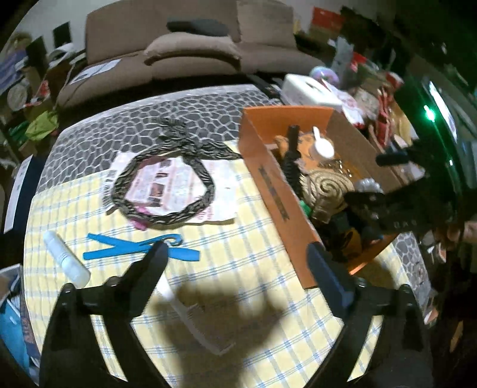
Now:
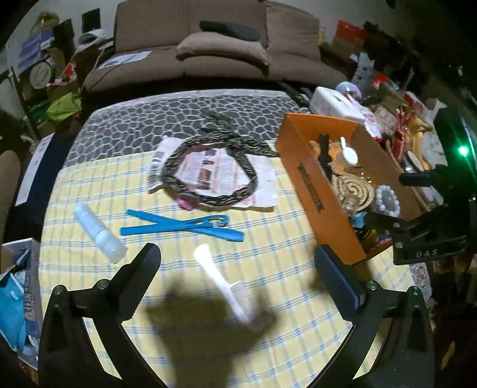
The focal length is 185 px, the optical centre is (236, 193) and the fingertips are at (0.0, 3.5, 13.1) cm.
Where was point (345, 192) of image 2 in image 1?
[317, 193]
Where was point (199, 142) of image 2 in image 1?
[150, 154]
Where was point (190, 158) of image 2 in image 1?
[143, 173]
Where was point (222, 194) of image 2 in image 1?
[172, 211]
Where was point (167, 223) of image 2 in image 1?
[123, 246]
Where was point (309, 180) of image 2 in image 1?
[271, 184]
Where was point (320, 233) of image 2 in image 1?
[289, 244]
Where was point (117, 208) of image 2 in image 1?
[80, 233]
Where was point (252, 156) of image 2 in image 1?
[209, 162]
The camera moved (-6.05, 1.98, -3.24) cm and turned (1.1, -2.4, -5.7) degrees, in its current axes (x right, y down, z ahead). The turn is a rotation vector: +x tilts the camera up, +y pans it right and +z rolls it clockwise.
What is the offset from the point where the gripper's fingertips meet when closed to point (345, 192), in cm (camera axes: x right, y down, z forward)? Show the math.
In image 1: (317, 193)
Lens distortion: too large to triangulate
Depth by eye ≈ 30.3 cm
Right of the camera ≈ 20.1 cm
Down from the camera ≈ -0.1 cm
From the fingertips = (right, down, depth) - fingertips = (20.1, -0.1, 30.3) - (0.0, 3.5, 13.1) = (20.1, -3.6, 17.2) cm
If I closed now, would that point be between the fingertips? no
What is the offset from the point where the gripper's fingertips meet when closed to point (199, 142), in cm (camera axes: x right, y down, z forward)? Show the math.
In image 1: (150, 154)
Lens distortion: too large to triangulate
Depth by eye ≈ 33.0 cm
Right of the camera ≈ -6.9 cm
Down from the camera ≈ -9.4 cm
From the fingertips = (right, down, depth) - fingertips = (-6.9, -9.4, 33.0) - (0.0, 3.5, 13.1) = (-6.9, -12.9, 19.9) cm
If I closed now, would that point be between the fingertips? no
